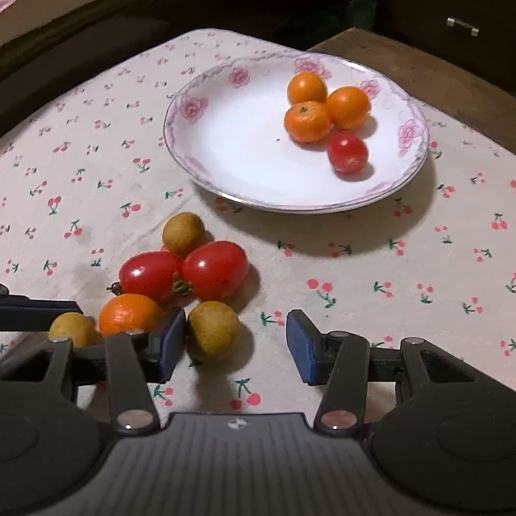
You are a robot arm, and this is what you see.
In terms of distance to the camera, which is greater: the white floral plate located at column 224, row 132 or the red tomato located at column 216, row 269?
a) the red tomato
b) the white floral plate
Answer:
b)
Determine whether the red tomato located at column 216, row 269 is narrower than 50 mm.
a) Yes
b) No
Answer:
a)
